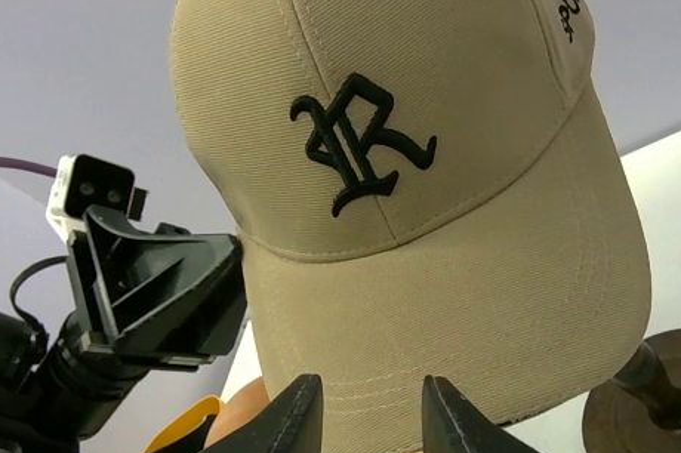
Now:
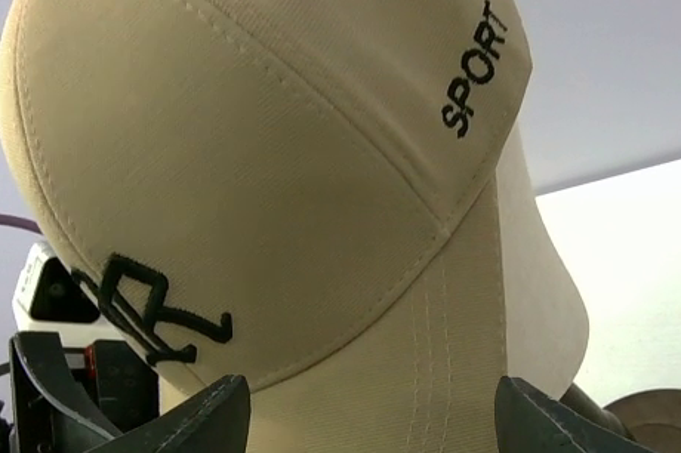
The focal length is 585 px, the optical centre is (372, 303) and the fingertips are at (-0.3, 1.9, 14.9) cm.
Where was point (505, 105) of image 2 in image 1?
[588, 33]
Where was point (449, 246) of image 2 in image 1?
[572, 118]
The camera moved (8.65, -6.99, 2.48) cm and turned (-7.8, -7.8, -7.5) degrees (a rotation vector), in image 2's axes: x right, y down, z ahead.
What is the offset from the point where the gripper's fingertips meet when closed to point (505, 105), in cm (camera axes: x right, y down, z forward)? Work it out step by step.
Same point in image 1: (588, 33)
Lens distortion: small
With the camera's turn undone = (588, 33) rotated by (7.8, 7.8, 7.5) degrees = (751, -53)
Parallax in x = 751 - 505 = 246 px
Pixels from centre = 751 - 372 = 379 px
Depth = (focal length × move right - pixels from centre × move ahead) / parallax = (585 × 8.65 - 379 × 2.48) / 246 = (5060.25 - 939.92) / 246 = 4120.33 / 246 = 16.7 cm
Right of the camera = (x - centre x) × depth / focal length = (505 - 372) × 16.7 / 585 = 3.8 cm
Down from the camera = (y - centre y) × depth / focal length = (105 - 303) × 16.7 / 585 = -5.7 cm
From the fingertips = (right, down, depth) - fingertips = (3.8, -5.7, 16.7) - (-0.3, 1.9, 14.9) = (4.1, -7.6, 1.8) cm
Would closing now pinch that exact spot? no
